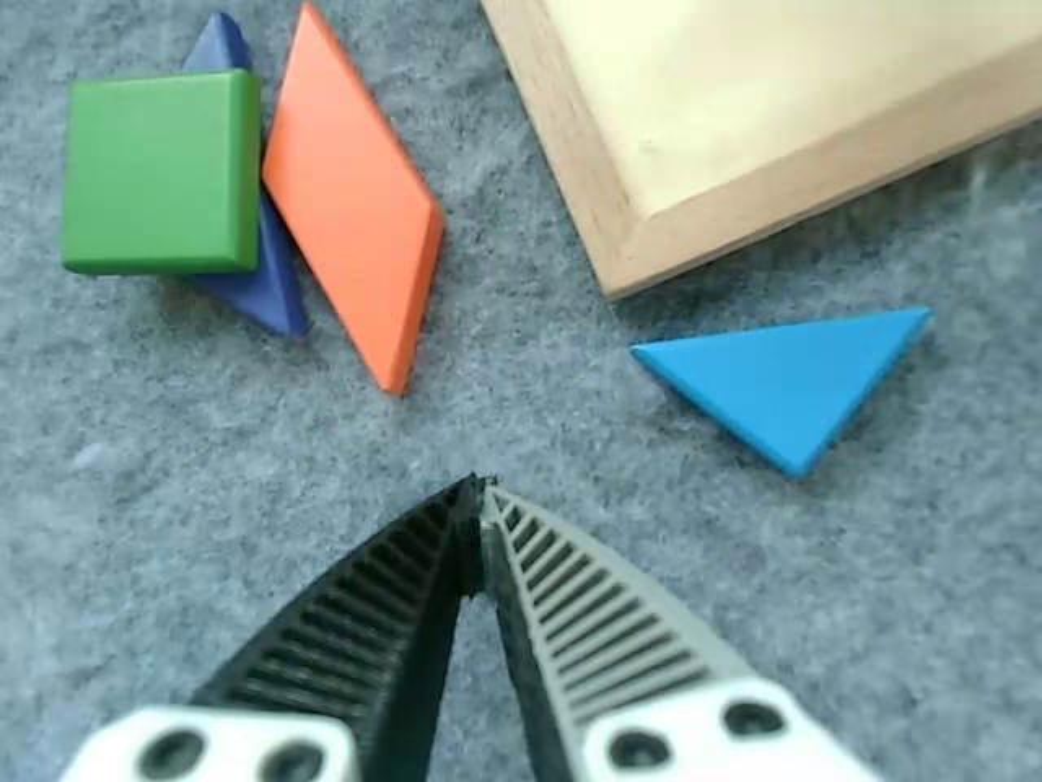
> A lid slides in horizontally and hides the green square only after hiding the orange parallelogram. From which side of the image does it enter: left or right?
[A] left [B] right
B
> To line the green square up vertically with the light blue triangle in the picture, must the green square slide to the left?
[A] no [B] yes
A
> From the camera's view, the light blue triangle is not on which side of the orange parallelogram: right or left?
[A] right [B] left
B
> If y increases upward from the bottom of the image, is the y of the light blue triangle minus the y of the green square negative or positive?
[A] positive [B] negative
B
